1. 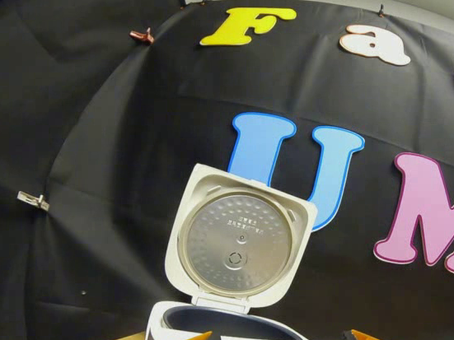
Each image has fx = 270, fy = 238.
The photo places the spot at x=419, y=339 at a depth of 41.4cm.
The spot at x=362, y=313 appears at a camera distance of 48.3cm.
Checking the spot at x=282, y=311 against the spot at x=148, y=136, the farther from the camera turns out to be the spot at x=148, y=136.
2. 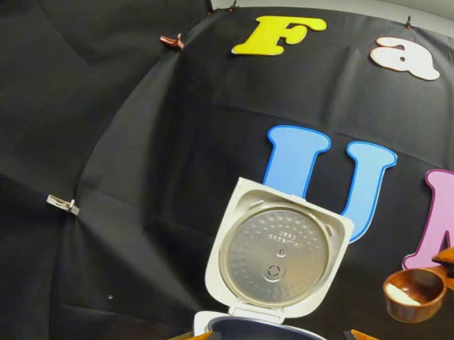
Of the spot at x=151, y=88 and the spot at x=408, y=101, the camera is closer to the spot at x=408, y=101.
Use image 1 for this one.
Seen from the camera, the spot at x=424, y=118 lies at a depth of 55.4cm.
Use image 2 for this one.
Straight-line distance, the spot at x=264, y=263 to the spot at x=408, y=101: 63.3cm.
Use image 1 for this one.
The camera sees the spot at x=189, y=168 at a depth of 68.6cm.
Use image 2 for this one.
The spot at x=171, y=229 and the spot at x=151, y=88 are 54.2cm apart.
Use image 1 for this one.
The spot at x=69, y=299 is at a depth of 57.6cm.
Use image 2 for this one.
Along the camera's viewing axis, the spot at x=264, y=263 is 44.3cm out.
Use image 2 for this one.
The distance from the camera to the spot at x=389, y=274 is 48.3cm.
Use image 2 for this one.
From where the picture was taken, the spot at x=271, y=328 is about 36.1cm away.
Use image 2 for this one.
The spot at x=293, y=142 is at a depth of 64.5cm.
